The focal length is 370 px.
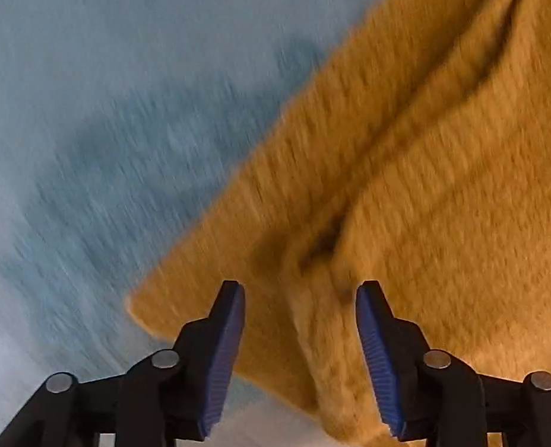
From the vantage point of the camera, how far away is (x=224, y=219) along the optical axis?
5.58 inches

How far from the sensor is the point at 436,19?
0.132 meters

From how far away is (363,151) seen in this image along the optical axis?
13.9cm

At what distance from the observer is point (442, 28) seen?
5.21 inches
